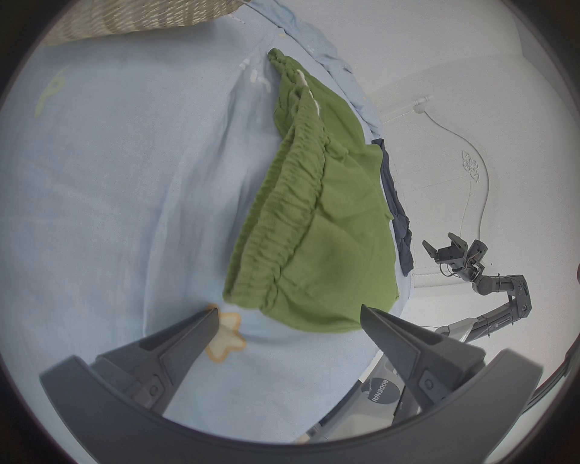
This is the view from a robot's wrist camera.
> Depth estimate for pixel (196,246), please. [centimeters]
7.8cm
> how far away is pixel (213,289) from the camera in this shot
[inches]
3.2in
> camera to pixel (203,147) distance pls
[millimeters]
87mm
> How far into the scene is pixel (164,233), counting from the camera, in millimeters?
66mm
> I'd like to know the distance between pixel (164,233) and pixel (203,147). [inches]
2.4in
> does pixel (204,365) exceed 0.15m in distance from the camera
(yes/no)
no
